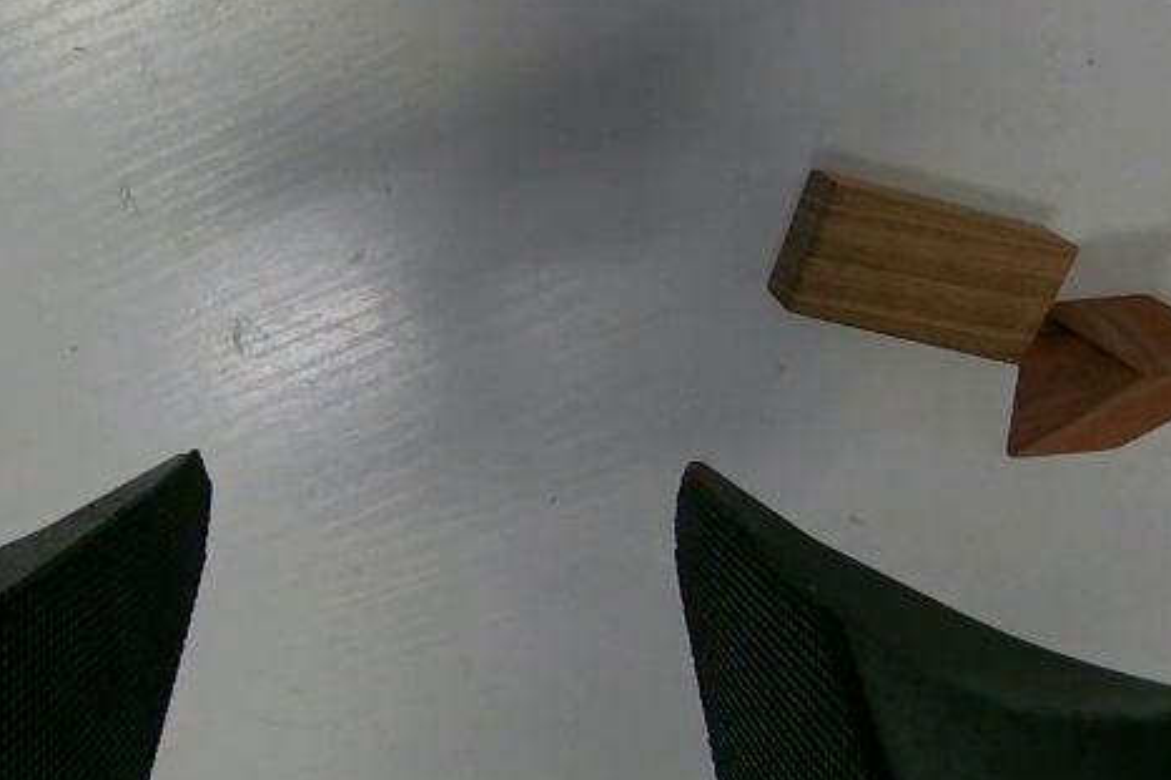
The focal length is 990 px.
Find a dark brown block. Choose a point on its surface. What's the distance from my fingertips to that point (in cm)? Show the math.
Where the fingertips would meet: pixel (436, 471), depth ≈ 14.9 cm
Dark brown block: pixel (1117, 367), depth ≈ 20.4 cm
Forward = object depth - fingertip depth = 20.4 - 14.9 = 5.5 cm
Right of the fingertips ≈ 14.1 cm
Down from the fingertips ≈ -1.5 cm
Distance = √(forward² + right² + down²) = √(5.5² + 14.1² + (-1.5)²) = 15.2 cm
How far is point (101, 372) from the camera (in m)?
0.229
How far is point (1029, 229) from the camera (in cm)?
21.6
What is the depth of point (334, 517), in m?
0.248
